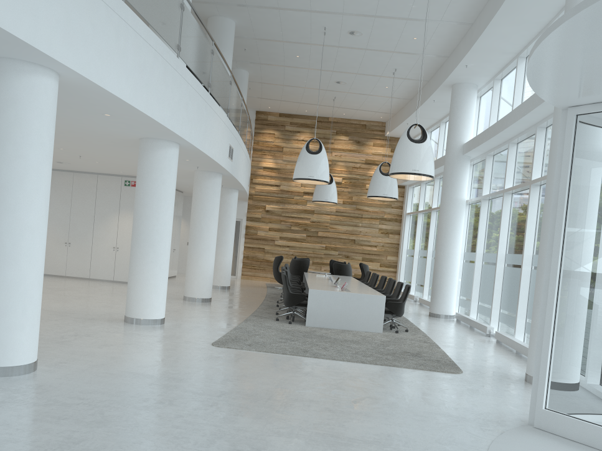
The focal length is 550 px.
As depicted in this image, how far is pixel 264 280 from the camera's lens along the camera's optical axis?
21904 mm

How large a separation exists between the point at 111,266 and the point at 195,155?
22.0 feet

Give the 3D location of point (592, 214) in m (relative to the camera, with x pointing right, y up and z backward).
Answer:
(2.69, 0.10, -5.10)

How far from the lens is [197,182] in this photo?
517 inches

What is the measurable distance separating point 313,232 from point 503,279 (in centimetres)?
1077

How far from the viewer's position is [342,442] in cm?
438

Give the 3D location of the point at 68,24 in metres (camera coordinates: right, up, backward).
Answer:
(-2.26, 1.94, -5.51)

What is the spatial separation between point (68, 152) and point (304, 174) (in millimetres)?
5176

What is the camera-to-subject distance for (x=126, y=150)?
36.1 feet

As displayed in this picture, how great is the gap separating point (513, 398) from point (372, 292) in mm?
5137

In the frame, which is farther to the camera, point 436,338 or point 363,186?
point 363,186

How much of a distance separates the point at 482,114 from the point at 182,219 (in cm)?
1226

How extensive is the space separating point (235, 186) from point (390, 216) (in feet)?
26.1

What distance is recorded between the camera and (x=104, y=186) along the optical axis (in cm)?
1600

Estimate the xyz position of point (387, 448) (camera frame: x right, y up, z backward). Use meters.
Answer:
(0.70, -1.80, -4.34)

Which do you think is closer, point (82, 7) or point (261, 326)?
point (82, 7)

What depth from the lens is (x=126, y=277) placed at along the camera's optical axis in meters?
15.9

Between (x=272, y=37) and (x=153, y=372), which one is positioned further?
(x=272, y=37)

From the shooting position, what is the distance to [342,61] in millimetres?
15478

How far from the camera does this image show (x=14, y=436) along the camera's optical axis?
3906 millimetres

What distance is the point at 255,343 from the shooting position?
8295 millimetres

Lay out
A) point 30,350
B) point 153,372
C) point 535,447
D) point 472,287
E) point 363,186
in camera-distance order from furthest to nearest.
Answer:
point 363,186 > point 472,287 > point 153,372 > point 30,350 > point 535,447

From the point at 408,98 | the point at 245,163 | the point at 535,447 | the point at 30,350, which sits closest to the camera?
the point at 535,447
